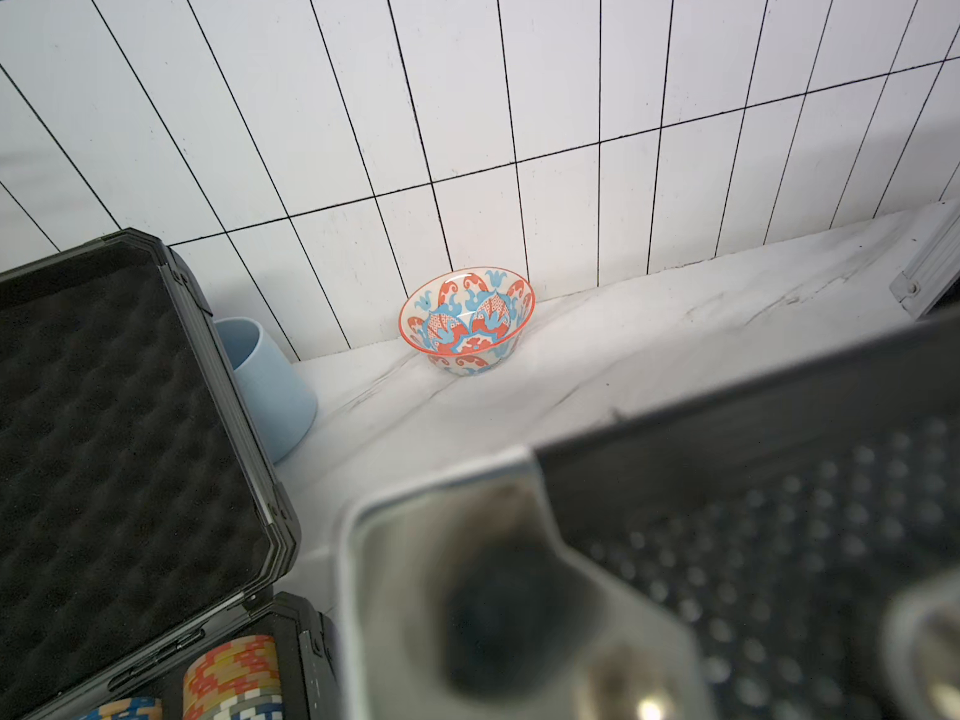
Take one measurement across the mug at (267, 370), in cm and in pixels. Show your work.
Physical span ≈ 10.6 cm
Edge pixels: (246, 318), (298, 443)
Apparent span = √((298 − 246)² + (443 − 318)²) = 135 px
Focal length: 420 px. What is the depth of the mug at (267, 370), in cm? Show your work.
Distance from the camera = focal length × physical span ÷ apparent span = 420 × 10.6 ÷ 135 = 33.0 cm
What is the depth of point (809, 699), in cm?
6.1
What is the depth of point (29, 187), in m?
0.324
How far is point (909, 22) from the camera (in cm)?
35.7
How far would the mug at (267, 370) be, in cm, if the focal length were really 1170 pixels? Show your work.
Distance from the camera = focal length × physical span ÷ apparent span = 1170 × 10.6 ÷ 135 = 91.9 cm
